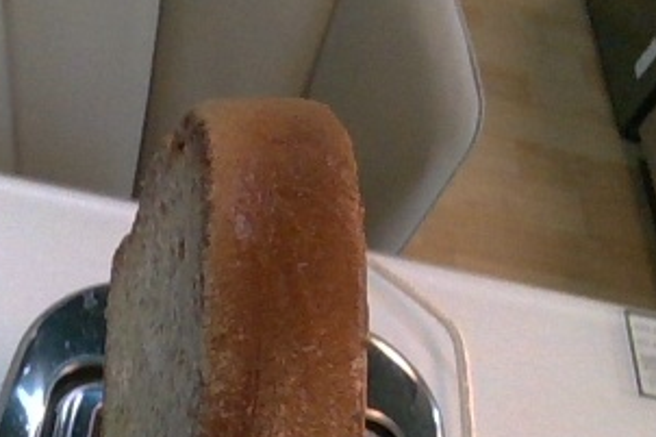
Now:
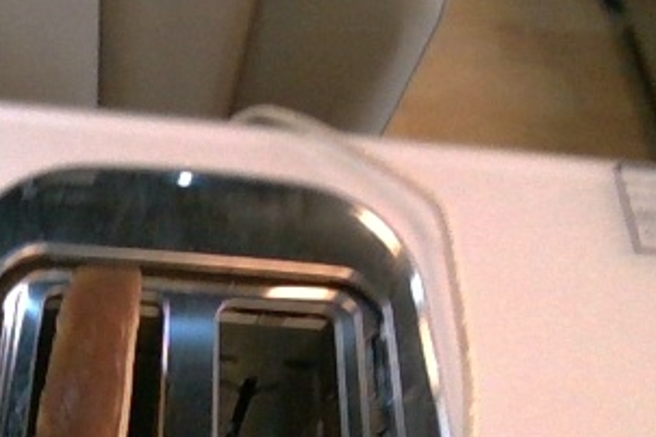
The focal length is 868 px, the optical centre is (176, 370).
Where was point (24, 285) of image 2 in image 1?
[79, 393]
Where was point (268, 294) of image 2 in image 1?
hidden
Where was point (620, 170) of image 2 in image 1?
[628, 314]
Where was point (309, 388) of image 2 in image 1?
out of view
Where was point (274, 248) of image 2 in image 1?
hidden
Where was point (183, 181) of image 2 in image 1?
hidden
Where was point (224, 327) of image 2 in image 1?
out of view
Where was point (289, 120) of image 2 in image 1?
hidden
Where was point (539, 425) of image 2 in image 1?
out of view
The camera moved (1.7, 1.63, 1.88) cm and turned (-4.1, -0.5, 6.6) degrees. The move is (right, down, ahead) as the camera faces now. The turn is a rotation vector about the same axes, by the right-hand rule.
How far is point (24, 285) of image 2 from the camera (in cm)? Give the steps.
In image 1: (79, 393)
Lens distortion: small
With the camera's turn undone = (79, 393) rotated by (4.1, 0.5, -6.6) degrees = (86, 342)
Disparity in x = 86 - 24 = 62 px
Pixels from centre = 86 - 176 = -90 px
Depth = (focal length × move right - pixels from centre × move ahead) / disparity = (868 × 1.7 - (-90) × 1.88) / 62 = (1475.6 - (-169.2)) / 62 = 1644.8 / 62 = 26.5 cm
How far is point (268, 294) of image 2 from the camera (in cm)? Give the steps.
In image 1: hidden, so can't triangulate
Depth ≈ 26.8 cm
